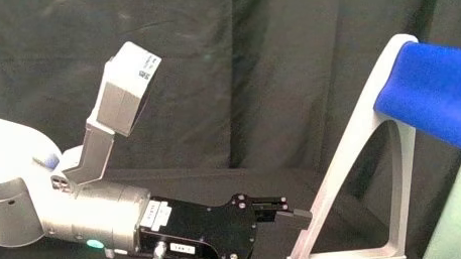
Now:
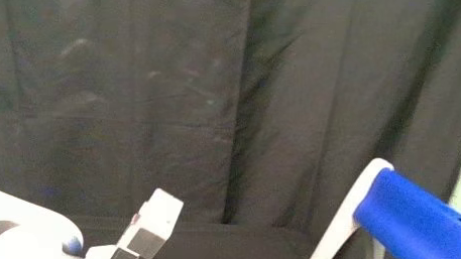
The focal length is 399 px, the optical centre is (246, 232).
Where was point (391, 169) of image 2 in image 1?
[416, 41]
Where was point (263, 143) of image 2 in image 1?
[265, 72]
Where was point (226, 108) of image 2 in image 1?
[220, 32]
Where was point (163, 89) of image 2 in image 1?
[149, 15]
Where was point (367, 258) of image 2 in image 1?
[394, 169]
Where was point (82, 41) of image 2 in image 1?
out of view
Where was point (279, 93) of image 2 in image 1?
[278, 10]
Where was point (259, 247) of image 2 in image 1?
[271, 187]
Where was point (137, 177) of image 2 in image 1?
hidden
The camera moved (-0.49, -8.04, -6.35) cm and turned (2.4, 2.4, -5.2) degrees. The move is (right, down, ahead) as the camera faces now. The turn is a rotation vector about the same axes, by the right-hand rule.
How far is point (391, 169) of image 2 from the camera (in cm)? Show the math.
Match in image 1: (416, 41)
Lens distortion: small
Corrected for the turn = (416, 41) rotated by (-2.4, -2.4, 5.2) degrees = (409, 79)
Disparity in y = 79 - 169 = -90 px
Pixels from centre = 79 - 232 = -153 px
Depth = (focal length * move down - pixels from centre * move ahead) / disparity = (399 * (-8.04) - (-153) * (-6.35)) / (-90) = (-3207.96 - 971.55) / (-90) = -4179.51 / (-90) = 46.4 cm
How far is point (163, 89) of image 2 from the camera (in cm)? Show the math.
Match in image 1: (149, 15)
Lens distortion: small
Corrected for the turn = (149, 15) rotated by (-2.4, -2.4, 5.2) degrees = (153, 26)
Disparity in y = 26 - 89 = -63 px
Pixels from centre = 26 - 232 = -206 px
Depth = (focal length * move down - pixels from centre * move ahead) / disparity = (399 * (-8.04) - (-206) * (-6.35)) / (-63) = (-3207.96 - 1308.1) / (-63) = -4516.06 / (-63) = 71.7 cm
